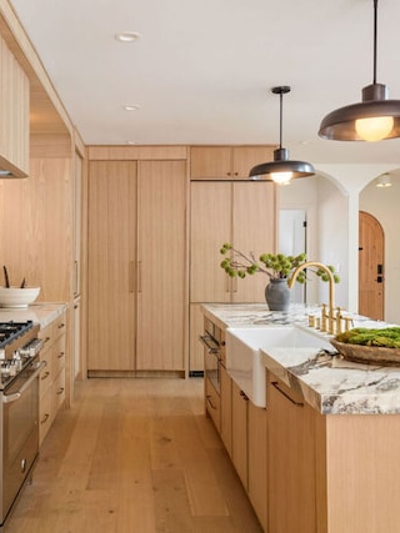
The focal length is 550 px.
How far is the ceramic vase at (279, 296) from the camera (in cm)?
376.7
